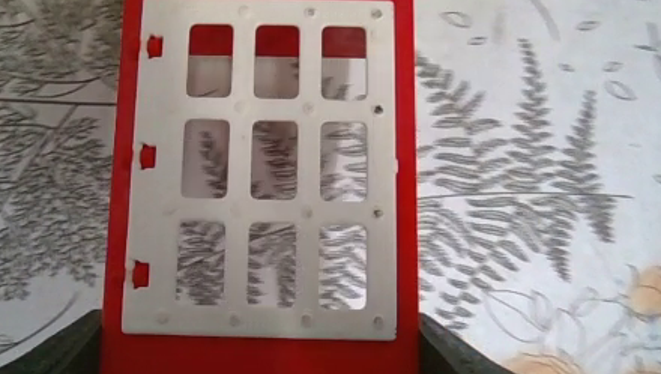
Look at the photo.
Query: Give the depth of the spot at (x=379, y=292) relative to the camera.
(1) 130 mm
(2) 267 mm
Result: 1
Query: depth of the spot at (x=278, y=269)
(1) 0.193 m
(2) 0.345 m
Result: 1
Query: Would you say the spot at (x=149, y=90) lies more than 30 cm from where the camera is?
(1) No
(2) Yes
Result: 1
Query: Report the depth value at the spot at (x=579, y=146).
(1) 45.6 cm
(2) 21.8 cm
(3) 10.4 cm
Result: 2
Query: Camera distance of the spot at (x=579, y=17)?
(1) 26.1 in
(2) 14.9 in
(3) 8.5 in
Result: 3
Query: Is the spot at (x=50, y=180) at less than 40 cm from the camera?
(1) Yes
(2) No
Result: 1
